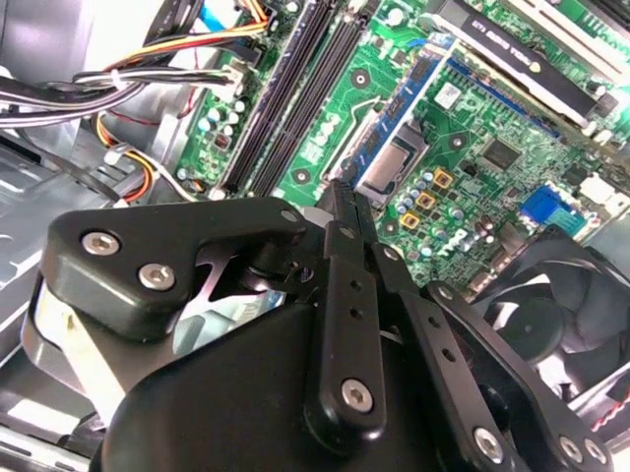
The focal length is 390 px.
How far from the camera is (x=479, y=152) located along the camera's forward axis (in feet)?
0.843

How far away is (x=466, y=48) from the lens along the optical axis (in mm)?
165

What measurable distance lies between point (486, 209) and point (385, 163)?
8.3 cm

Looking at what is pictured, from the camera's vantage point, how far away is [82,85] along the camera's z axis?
199 mm

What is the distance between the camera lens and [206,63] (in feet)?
0.829

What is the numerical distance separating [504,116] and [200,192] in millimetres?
210

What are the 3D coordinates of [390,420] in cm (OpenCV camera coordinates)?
(1.4, 3.5, 7.3)

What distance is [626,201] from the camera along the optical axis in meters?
0.230

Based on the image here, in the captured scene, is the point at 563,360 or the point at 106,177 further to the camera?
the point at 106,177

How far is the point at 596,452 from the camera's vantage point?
0.085 meters

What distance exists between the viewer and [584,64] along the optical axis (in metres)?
0.224

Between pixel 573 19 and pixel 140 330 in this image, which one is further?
pixel 573 19

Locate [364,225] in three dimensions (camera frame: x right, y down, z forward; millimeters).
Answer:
(19, -3, 144)

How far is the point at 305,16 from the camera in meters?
0.214

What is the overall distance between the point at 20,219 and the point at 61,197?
0.026m

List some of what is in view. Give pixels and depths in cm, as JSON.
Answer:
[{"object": "green motherboard", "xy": [492, 129], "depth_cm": 25.0}, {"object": "black fan", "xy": [551, 315], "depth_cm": 19.4}]

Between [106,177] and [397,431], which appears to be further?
[106,177]

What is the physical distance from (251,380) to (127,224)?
1.68 inches
